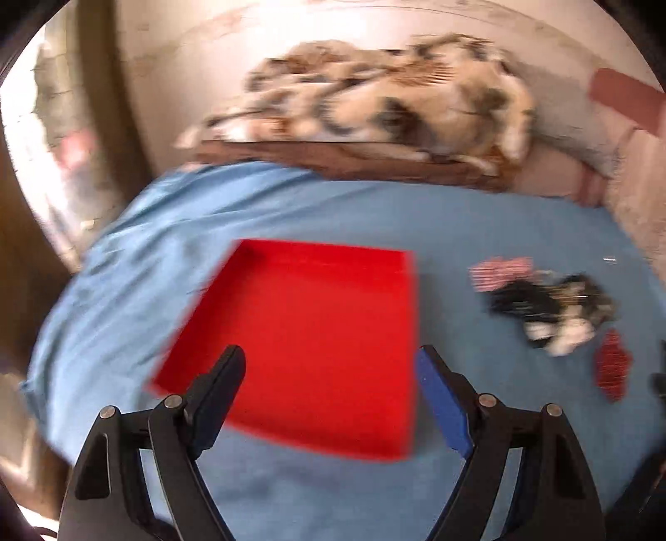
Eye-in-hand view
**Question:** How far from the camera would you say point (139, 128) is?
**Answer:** Along the camera's viewing axis, point (139, 128) is 74.1 centimeters out.

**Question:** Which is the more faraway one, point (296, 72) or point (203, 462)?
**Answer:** In this photo, of point (296, 72) and point (203, 462), the more distant one is point (296, 72).

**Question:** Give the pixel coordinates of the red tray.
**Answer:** (308, 333)

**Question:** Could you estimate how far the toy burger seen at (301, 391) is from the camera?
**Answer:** I don't see the toy burger anywhere in the frame.

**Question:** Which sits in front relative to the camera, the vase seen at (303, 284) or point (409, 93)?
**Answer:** This image doesn't seem to have a vase in it.

